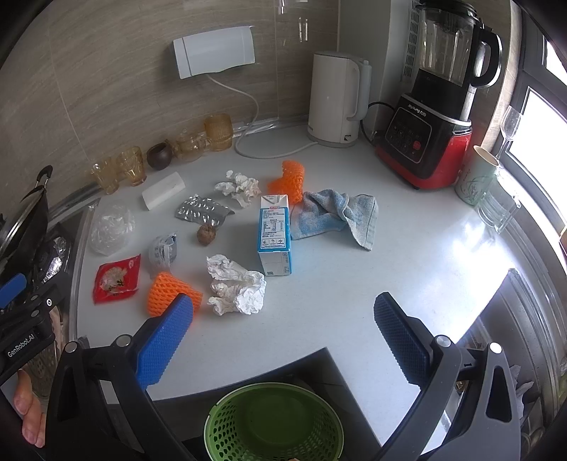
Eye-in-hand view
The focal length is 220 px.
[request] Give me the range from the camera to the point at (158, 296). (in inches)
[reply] 10.0
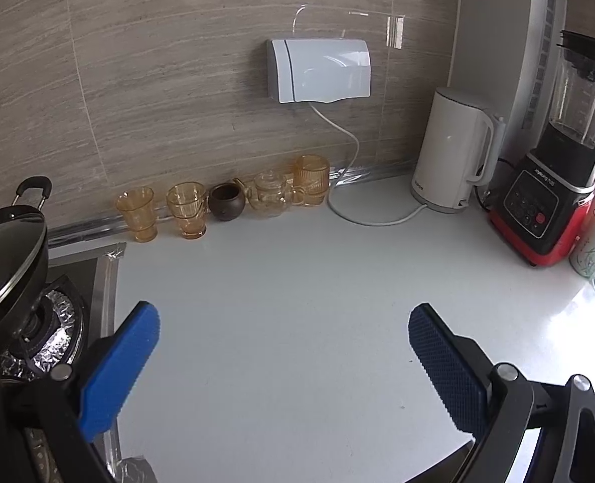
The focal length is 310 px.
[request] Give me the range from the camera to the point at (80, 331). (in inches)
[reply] 14.9
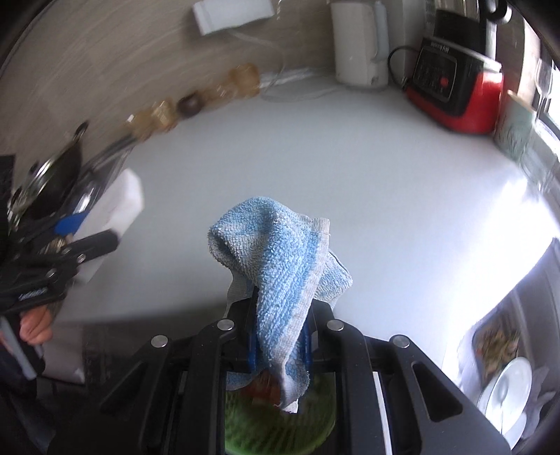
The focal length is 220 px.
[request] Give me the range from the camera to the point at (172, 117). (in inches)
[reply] 19.3
